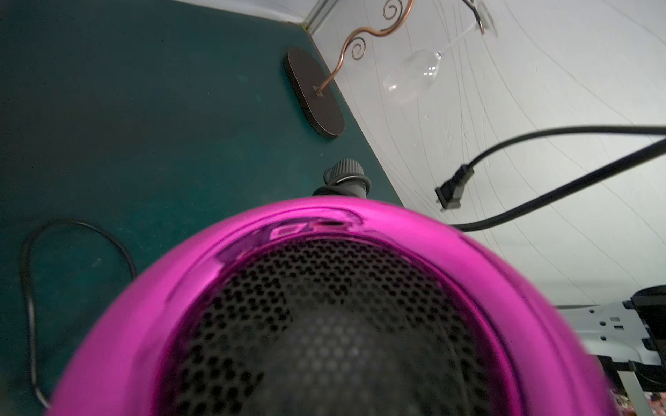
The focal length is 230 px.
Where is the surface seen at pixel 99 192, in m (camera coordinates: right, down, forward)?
(-0.244, -0.016, 0.240)

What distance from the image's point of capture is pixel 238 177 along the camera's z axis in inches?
14.05

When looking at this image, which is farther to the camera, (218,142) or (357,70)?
(357,70)

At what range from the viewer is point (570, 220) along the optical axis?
57.4cm

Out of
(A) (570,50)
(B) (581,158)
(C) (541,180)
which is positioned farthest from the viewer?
(C) (541,180)

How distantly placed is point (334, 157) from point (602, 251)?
0.664 meters

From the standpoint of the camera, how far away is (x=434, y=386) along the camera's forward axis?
62 millimetres

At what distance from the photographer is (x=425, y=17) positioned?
551 mm

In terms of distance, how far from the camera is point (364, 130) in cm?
73.5

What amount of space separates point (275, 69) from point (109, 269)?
436mm

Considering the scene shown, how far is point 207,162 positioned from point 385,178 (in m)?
0.480

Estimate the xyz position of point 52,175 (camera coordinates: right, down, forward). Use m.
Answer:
(-0.270, -0.029, 0.220)

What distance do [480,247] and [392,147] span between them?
68.3 centimetres

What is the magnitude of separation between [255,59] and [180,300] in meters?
0.515

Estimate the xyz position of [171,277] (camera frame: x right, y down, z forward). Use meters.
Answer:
(-0.044, 0.018, 0.064)

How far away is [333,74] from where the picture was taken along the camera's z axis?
0.516 meters

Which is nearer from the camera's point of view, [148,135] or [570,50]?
[148,135]

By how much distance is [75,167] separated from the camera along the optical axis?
232mm

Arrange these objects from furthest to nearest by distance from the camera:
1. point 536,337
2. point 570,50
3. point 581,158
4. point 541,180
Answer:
point 541,180
point 581,158
point 570,50
point 536,337

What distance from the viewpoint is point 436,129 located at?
0.636 metres

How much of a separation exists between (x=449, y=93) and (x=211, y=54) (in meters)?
0.538

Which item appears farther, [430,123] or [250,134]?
[430,123]

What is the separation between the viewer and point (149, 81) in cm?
30.7
